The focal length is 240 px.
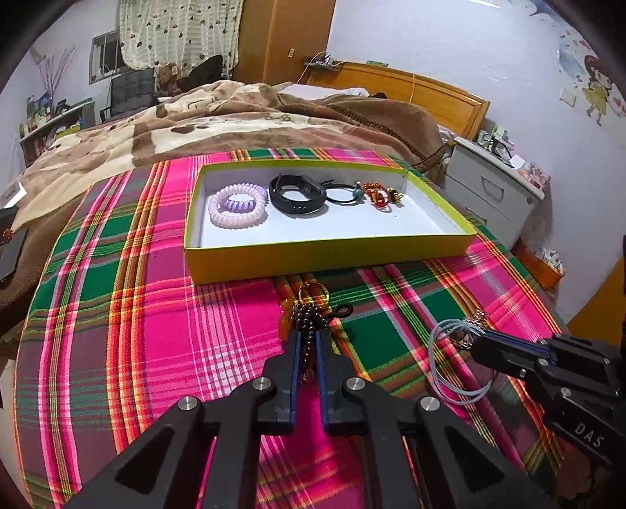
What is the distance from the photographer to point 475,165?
70.6cm

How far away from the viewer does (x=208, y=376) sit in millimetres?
113

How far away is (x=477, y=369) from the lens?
0.450 ft

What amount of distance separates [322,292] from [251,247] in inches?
2.35

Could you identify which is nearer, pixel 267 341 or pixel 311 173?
pixel 267 341

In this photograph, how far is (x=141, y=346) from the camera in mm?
114

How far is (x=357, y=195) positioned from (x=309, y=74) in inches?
80.26

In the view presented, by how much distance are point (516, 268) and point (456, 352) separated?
22.1cm

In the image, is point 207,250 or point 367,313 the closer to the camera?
point 207,250

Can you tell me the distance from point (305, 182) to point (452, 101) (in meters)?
1.272

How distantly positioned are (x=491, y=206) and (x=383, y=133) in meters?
0.491

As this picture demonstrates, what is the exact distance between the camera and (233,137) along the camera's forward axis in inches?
22.97

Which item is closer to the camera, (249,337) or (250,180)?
(249,337)

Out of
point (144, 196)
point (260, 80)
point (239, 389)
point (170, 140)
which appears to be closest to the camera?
point (239, 389)

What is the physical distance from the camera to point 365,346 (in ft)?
0.474

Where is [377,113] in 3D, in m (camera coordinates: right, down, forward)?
(0.262, -0.586, 0.844)

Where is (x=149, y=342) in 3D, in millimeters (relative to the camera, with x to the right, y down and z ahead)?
(-102, 53, 117)

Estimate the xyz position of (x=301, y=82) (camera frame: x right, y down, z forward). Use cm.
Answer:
(-9.0, -148.2, 167.5)

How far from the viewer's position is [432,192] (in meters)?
0.284

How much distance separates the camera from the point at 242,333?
0.452 ft

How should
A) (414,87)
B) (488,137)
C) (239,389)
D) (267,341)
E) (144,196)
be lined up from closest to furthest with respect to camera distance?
(239,389) < (267,341) < (144,196) < (488,137) < (414,87)

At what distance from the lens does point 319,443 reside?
9.6cm

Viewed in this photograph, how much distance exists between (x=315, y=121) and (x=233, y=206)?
813 mm
